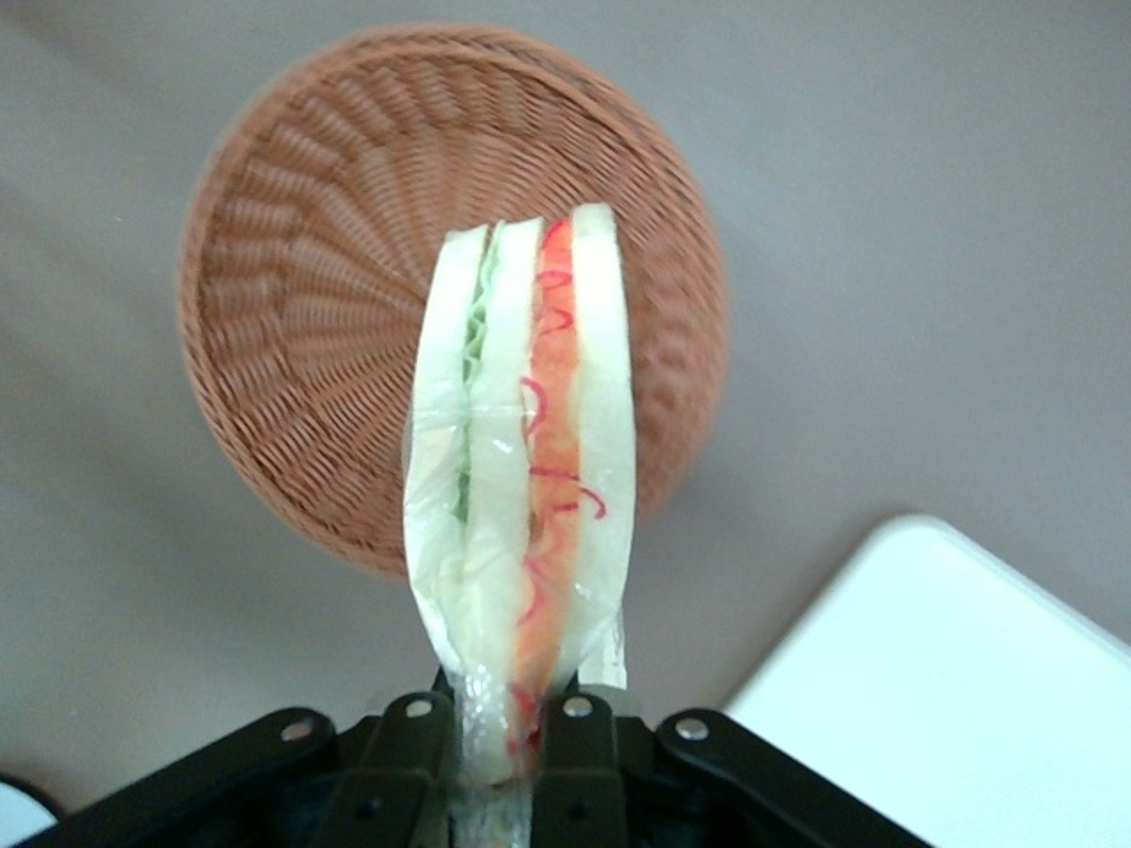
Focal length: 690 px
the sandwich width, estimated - 52mm
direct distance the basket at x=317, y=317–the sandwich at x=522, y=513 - 308mm
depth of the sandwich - 145mm
